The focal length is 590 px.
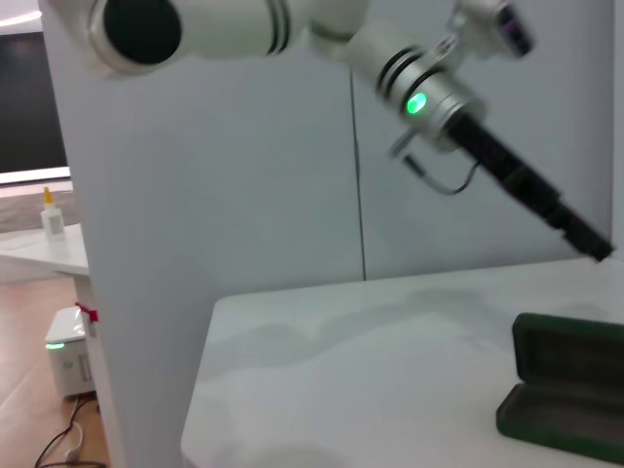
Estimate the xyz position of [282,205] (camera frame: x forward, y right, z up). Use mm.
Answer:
(792, -49, 41)

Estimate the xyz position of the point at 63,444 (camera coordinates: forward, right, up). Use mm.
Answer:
(1741, -744, -609)

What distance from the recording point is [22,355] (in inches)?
93.04

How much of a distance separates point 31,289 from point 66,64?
279.4 cm

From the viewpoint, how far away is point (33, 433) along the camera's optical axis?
180.5cm

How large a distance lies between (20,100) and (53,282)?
3.966 feet

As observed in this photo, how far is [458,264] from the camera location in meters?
0.86

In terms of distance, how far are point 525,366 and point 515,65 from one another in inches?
18.49

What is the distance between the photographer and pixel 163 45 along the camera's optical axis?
0.41m

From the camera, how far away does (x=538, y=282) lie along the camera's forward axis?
2.588ft

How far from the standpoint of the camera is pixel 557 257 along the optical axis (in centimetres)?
88.7

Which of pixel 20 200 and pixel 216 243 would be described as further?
pixel 20 200

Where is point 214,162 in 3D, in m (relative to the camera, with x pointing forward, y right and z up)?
(0.764, -0.135, 0.095)

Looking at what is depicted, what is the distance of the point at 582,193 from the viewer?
0.87 m

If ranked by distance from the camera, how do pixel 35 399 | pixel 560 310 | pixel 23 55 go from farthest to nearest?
pixel 23 55 → pixel 35 399 → pixel 560 310

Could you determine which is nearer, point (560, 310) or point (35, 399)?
point (560, 310)

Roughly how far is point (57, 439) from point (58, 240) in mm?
687

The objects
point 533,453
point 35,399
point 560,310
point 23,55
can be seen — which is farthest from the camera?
point 23,55

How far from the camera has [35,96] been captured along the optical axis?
3.66 metres

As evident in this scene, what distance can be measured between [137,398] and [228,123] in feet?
1.32

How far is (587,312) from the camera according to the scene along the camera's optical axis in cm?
68.6

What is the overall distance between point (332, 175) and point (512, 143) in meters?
0.26

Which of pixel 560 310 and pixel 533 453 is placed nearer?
pixel 533 453
